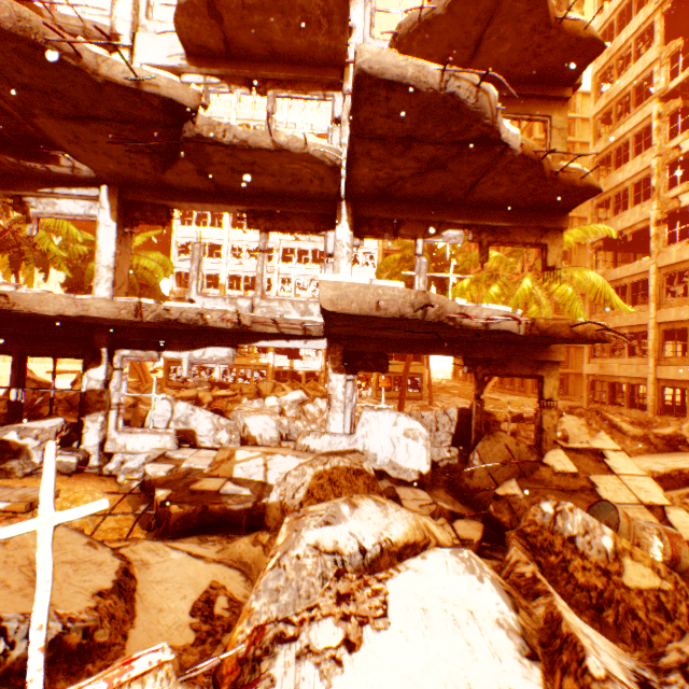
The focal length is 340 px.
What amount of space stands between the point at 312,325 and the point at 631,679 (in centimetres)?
572

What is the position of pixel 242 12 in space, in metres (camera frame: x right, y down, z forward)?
(-1.91, -6.25, 6.48)

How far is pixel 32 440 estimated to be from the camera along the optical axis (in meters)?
6.52

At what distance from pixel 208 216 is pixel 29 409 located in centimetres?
2921

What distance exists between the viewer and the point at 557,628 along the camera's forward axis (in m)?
1.73

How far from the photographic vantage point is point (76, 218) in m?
7.54

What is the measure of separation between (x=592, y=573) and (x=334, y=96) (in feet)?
30.4

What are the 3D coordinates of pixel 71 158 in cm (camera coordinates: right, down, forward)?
(-549, -373, 693)

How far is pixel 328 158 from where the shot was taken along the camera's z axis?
5727 mm

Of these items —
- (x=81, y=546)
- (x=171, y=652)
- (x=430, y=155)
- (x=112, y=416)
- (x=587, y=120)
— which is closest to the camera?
(x=171, y=652)

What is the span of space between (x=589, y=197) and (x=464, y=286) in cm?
648

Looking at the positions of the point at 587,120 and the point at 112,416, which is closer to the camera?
the point at 112,416

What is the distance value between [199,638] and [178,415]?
21.9 ft

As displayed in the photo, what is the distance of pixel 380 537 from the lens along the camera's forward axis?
259 cm

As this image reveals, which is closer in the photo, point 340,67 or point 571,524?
point 571,524

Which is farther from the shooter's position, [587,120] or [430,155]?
[587,120]

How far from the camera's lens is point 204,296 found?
7.54 m

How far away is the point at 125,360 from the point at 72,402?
15.5 ft

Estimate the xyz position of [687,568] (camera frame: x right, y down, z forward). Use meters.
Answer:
(4.13, 2.71, 4.15)

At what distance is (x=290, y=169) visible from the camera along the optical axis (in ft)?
19.9

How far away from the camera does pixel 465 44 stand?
6898mm

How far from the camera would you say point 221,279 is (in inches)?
1315

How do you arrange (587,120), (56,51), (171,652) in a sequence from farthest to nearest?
(587,120) > (56,51) > (171,652)
